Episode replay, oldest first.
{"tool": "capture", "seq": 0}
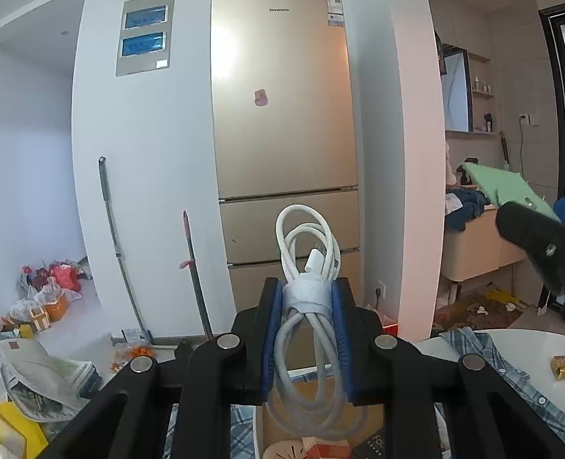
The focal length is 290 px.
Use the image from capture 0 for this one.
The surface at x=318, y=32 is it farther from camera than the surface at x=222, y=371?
yes
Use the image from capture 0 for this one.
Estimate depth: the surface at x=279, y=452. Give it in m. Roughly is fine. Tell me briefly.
Maybe 0.28 m.
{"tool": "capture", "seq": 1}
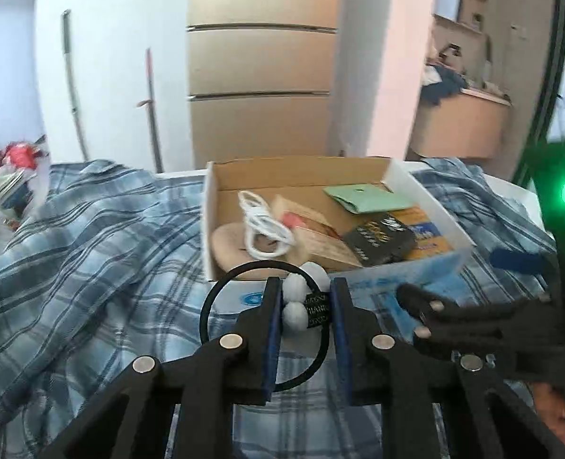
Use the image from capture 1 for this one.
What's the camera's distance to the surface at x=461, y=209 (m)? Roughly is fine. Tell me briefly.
0.33 m, roughly.
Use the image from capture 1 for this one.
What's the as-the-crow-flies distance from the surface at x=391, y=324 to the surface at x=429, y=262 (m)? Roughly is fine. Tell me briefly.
Around 0.06 m, point to point.
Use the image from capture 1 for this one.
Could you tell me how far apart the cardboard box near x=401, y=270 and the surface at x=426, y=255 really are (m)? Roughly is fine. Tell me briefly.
About 0.05 m.
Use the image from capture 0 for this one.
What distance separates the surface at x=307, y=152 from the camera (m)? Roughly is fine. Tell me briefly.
Approximately 1.01 m.
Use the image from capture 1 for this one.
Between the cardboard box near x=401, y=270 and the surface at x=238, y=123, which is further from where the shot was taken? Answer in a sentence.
That's the surface at x=238, y=123.
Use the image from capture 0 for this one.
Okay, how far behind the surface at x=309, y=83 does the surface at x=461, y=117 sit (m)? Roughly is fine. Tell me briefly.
Roughly 0.64 m.
